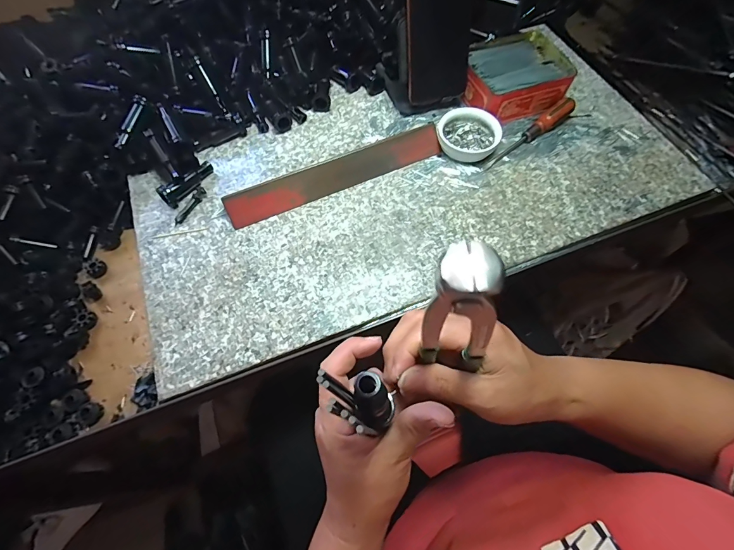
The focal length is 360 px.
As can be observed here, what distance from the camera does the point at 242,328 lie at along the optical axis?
0.347 m

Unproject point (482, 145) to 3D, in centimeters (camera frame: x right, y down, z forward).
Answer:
(14.1, -15.9, 44.2)

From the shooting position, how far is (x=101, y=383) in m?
0.348

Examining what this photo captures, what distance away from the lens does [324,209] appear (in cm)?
41.0

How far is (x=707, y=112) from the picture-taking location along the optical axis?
50.7cm

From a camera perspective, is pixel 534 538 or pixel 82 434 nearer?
pixel 534 538

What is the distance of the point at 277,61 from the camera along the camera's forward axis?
1.558ft

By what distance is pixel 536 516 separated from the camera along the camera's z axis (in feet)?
0.854

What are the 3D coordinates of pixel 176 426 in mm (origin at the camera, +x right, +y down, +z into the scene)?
(-454, 361, 861)

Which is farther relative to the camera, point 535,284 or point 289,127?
point 535,284

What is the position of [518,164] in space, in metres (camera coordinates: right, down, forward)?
(0.185, -0.135, 0.442)

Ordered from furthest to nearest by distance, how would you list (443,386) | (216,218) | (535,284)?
1. (535,284)
2. (216,218)
3. (443,386)

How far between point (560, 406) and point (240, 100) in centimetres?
48.8

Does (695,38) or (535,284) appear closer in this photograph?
(695,38)

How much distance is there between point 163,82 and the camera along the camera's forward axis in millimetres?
440

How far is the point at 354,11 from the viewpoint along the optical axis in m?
0.502

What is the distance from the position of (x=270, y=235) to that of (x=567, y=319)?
31.34 inches

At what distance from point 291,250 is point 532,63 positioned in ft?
1.348

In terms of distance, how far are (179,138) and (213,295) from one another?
192 millimetres

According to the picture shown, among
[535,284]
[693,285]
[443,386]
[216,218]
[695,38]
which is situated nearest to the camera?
[443,386]

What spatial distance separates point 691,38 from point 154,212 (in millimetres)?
773

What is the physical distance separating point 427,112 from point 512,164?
0.136 meters

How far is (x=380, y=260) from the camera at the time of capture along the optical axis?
0.381 meters
